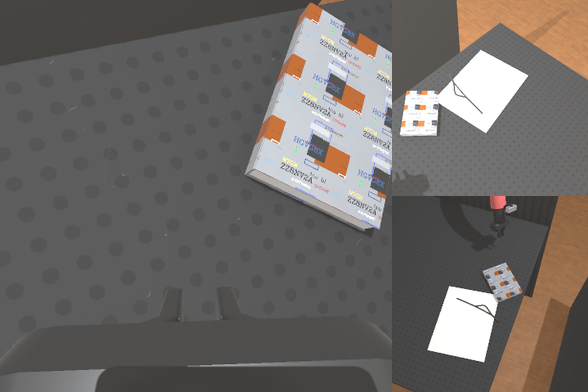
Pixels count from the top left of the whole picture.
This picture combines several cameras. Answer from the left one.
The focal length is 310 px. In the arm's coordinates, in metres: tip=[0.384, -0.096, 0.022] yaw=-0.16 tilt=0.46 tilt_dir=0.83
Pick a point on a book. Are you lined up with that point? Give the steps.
Book: pixel (333, 122)
Where the gripper would land: (169, 292)
Error right in the picture ≈ 0.150 m
Error up in the picture ≈ 0.145 m
Picture right, in the arm's axes = (cos(yaw), sin(yaw)) = (cos(-0.16), sin(-0.16)) = (0.987, -0.159)
Picture up, in the arm's axes = (-sin(yaw), cos(yaw)) = (0.159, 0.987)
Move = error right * picture right + error up * picture up = 0.150 * (0.987, -0.159) + 0.145 * (0.159, 0.987) = (0.171, 0.119) m
Goal = tip + move = (0.384, -0.096) + (0.171, 0.119) = (0.555, 0.023) m
Length of the move = sqrt(0.171^2 + 0.119^2) = 0.208 m
Lined up (within 0.02 m)? 0.208 >= 0.02, so no
